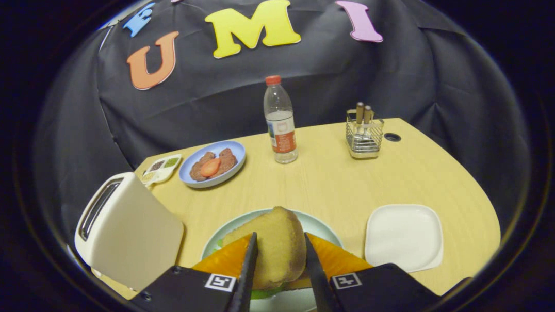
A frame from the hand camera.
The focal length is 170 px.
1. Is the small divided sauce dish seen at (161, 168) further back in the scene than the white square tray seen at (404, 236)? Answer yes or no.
yes
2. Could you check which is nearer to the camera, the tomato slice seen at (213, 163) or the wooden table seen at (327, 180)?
That's the wooden table.
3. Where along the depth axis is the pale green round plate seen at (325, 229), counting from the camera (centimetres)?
The pale green round plate seen at (325, 229) sits about 21.1 cm away.
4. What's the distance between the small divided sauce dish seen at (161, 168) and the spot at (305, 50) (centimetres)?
It comes to 74.9 cm.
